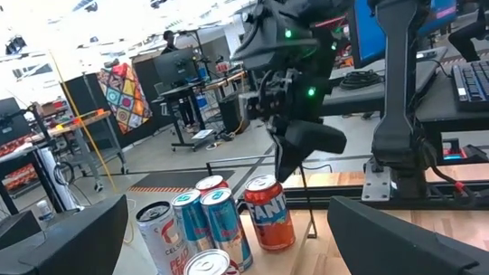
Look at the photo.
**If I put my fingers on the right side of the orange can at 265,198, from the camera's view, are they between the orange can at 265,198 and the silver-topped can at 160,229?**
no

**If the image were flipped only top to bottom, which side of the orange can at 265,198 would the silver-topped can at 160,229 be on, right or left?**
left

